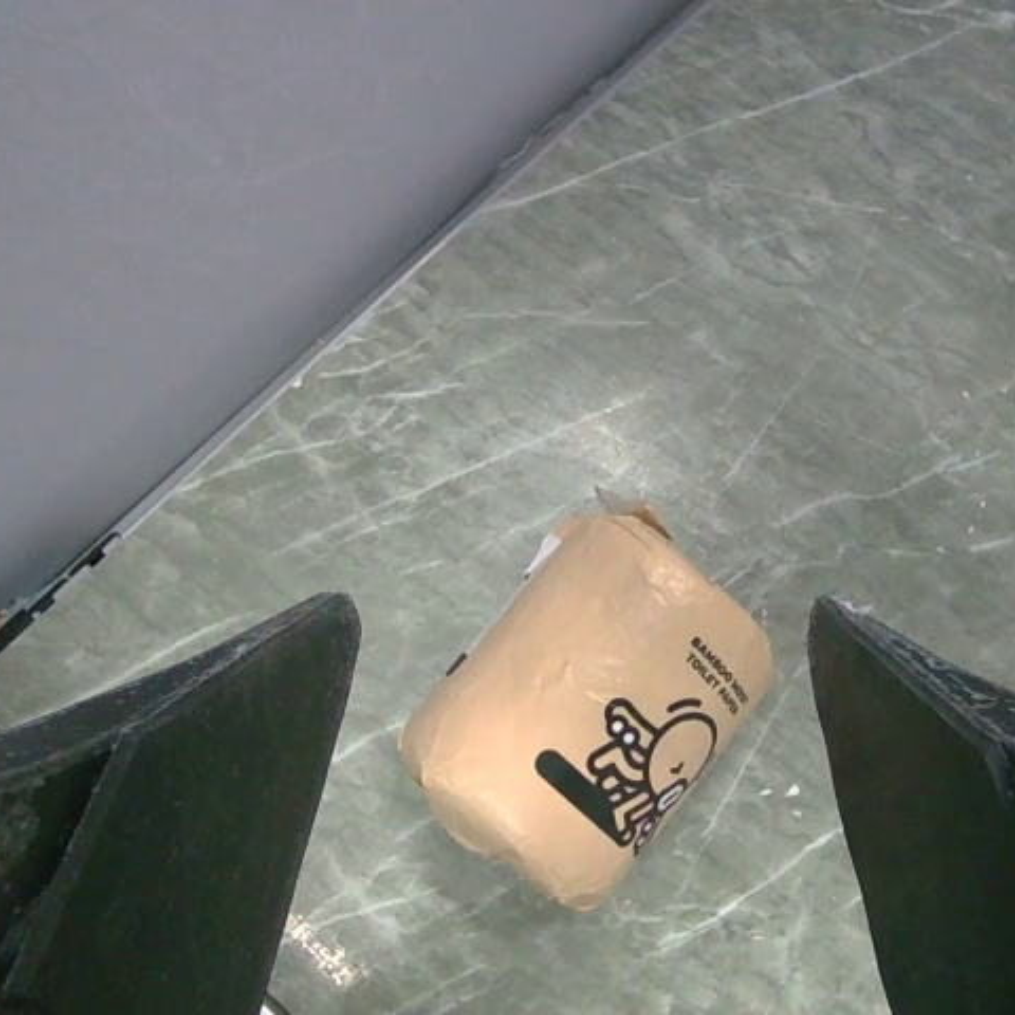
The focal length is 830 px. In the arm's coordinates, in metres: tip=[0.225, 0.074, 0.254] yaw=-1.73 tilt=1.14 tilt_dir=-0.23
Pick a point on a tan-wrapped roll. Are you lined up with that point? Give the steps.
Tan-wrapped roll: pixel (557, 745)
Going straight down, the gripper lands at: (565, 675)
Offset right in the picture ≈ -0.002 m
Offset up in the picture ≈ -0.023 m
Picture right, in the arm's axes = (cos(yaw), sin(yaw)) = (cos(-1.73), sin(-1.73)) = (-0.159, -0.987)
Picture up, in the arm's axes = (-sin(yaw), cos(yaw)) = (0.987, -0.159)
Move = offset right × picture right + offset up × picture up = -0.002 × (-0.159, -0.987) + (-0.023) × (0.987, -0.159) = (-0.022, 0.006) m
Target = tip + move = (0.225, 0.074) + (-0.022, 0.006) = (0.203, 0.080) m
Distance to move = √((-0.022)² + 0.006²) = 0.023 m
Lined up (within 0.02 m)? 0.023 ≥ 0.02, so no
